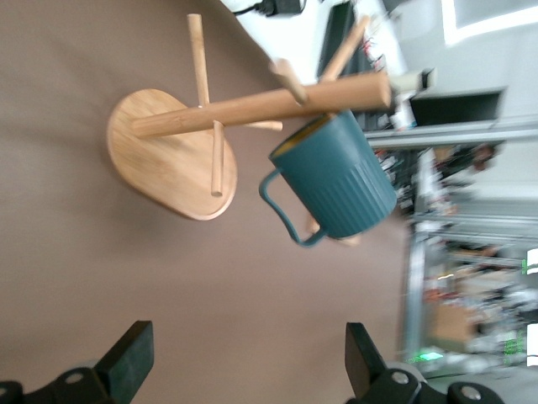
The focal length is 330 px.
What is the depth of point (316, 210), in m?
0.280
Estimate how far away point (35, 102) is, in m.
0.298
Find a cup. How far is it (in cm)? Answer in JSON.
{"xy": [328, 162], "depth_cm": 25.3}
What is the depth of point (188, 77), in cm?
45.6
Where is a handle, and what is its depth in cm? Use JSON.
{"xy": [313, 240], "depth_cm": 29.8}
